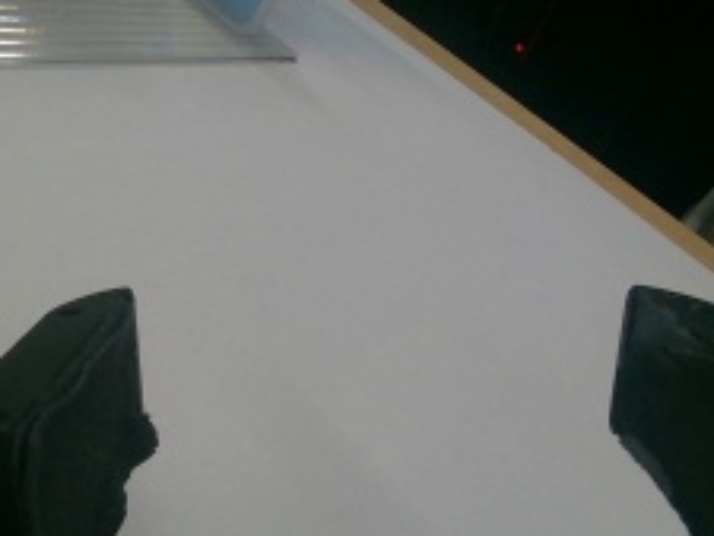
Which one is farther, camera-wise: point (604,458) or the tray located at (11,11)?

The tray located at (11,11).

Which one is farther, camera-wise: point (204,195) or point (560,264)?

Point (560,264).

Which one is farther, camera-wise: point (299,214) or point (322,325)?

Point (299,214).

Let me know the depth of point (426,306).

Approx. 27.4 cm.

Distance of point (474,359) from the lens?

Approx. 26.0 cm.

